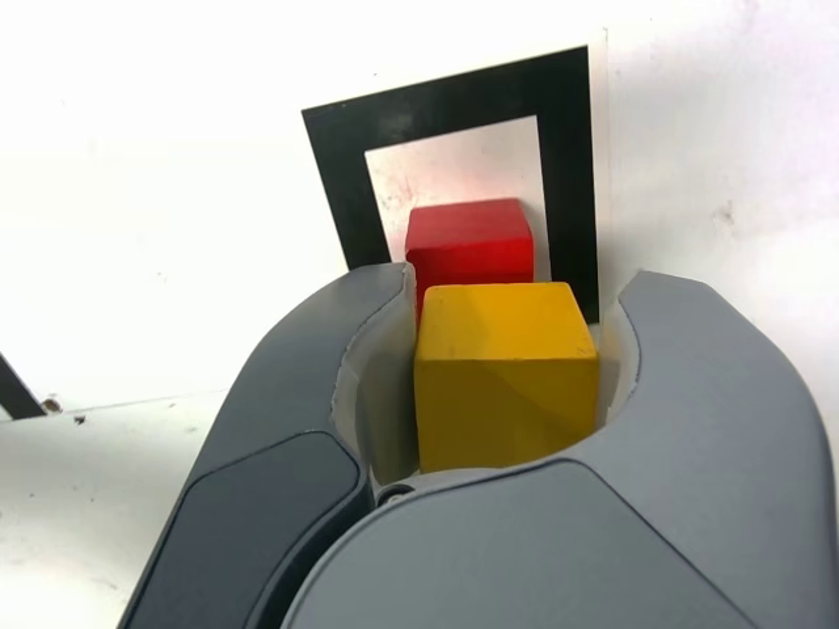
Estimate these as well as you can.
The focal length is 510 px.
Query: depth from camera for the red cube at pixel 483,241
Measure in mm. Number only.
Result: 157
